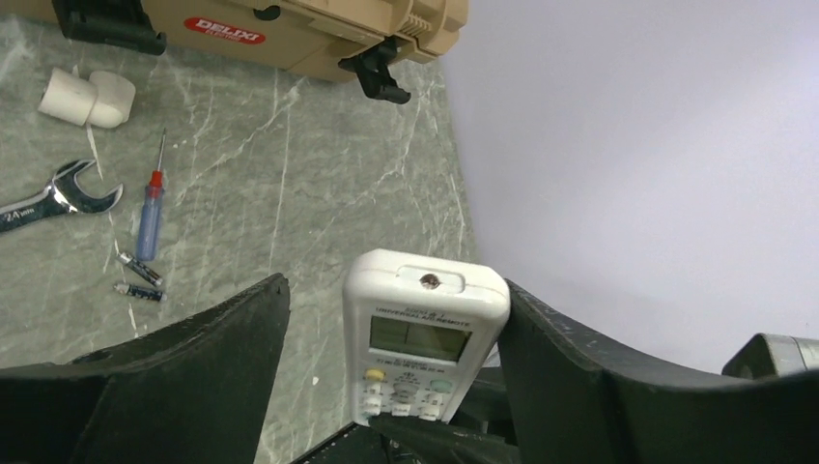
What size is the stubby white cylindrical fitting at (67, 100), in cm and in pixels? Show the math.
True span ≈ 3.5 cm
Opposite edges: (61, 118), (77, 77)
Apparent span = √((77 - 61)² + (118 - 77)²) = 44 px
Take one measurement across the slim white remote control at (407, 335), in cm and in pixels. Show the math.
True span ≈ 5.0 cm
Opposite edges: (345, 338), (499, 333)
Apparent span = √((499 - 345)² + (338 - 333)²) = 154 px
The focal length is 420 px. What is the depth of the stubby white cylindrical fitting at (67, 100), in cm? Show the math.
Depth = focal length × true span / apparent span = 420 × 3.5 / 44 = 33.4 cm
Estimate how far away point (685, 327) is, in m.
0.656
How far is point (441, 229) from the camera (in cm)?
74.9
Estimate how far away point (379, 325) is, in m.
0.128
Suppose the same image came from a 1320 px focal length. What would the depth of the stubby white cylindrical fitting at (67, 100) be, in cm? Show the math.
Depth = focal length × true span / apparent span = 1320 × 3.5 / 44 = 105.0 cm
